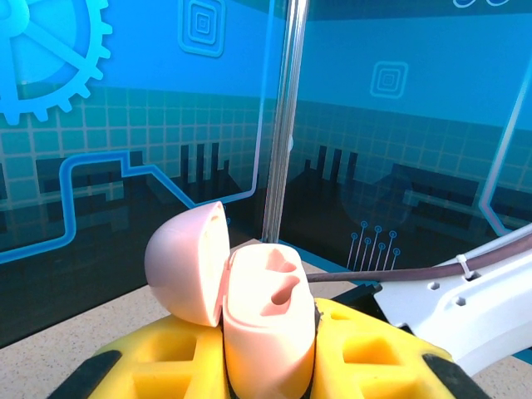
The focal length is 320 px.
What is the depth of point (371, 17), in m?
0.712
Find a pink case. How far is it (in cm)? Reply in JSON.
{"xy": [259, 286], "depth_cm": 8.2}
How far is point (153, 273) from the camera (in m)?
0.075
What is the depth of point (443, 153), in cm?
67.2
